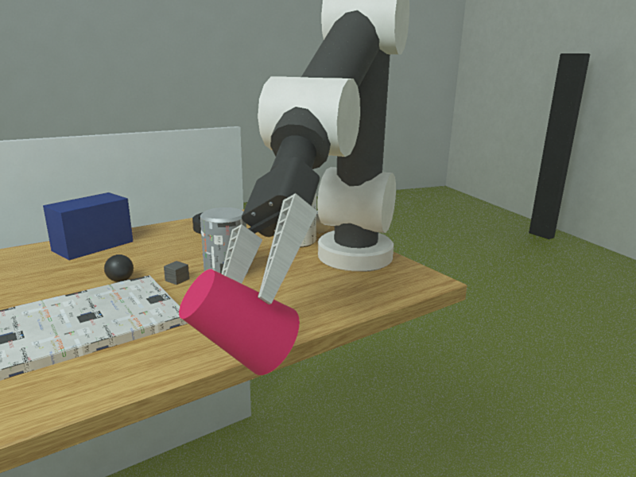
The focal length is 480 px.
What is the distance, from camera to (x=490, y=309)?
2.60m

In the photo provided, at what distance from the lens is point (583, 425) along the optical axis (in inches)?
69.76

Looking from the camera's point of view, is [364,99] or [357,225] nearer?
[364,99]

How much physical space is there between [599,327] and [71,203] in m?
2.50

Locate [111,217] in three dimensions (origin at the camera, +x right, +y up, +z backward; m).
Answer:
(-0.394, 0.040, -0.921)

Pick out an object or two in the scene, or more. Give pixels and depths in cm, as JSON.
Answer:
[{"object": "ball", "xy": [118, 268], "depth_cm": 77.0}, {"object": "cup", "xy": [240, 321], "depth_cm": 46.5}, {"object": "block", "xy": [176, 273], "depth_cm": 78.0}, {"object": "box", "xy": [88, 225], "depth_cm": 88.8}]

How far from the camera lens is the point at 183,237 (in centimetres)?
100.1

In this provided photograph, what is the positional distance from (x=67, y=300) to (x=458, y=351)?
1869 mm

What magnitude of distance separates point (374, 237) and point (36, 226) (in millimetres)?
871

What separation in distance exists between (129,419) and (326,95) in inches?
17.85

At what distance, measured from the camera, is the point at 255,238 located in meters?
0.60

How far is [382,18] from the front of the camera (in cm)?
71.5

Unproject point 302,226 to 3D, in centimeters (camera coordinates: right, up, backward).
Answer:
(-1.7, 1.3, -52.4)

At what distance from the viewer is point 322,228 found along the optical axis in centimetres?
103.6

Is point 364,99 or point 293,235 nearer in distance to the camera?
point 293,235

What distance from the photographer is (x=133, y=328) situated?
24.84 inches

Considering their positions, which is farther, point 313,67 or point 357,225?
point 357,225

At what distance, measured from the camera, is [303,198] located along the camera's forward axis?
1.844 ft
